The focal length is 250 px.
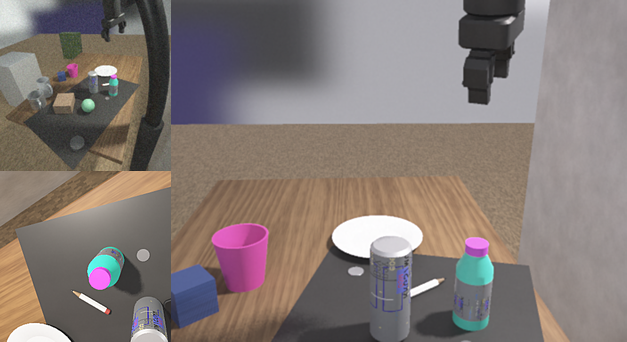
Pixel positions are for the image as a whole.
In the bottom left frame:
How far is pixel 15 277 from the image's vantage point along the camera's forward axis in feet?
1.699

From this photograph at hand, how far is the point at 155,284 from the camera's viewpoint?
17.88 inches

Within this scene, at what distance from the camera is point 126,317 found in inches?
18.89

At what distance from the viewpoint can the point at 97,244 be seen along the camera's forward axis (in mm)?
463

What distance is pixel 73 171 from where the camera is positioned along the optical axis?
113.6cm

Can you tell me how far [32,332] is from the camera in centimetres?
52.4

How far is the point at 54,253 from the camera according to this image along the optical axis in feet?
1.594

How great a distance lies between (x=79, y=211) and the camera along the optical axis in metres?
0.459

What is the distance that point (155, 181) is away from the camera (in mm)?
422
